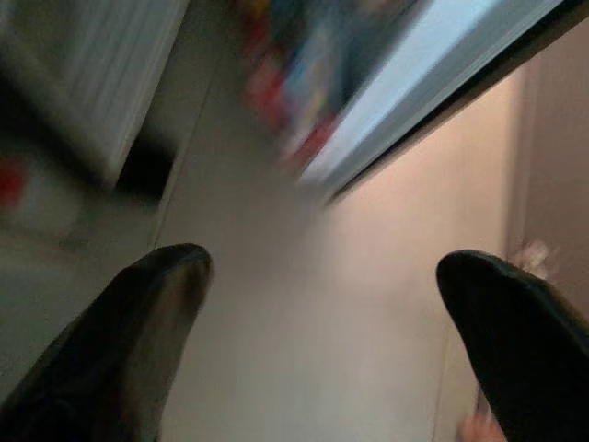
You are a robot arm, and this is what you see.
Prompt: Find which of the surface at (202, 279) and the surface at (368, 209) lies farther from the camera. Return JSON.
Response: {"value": "surface at (368, 209)"}

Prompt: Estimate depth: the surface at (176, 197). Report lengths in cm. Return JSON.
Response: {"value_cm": 68.2}

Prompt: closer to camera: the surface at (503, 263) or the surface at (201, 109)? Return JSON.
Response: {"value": "surface at (503, 263)"}

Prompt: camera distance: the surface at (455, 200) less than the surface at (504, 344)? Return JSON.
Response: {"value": false}

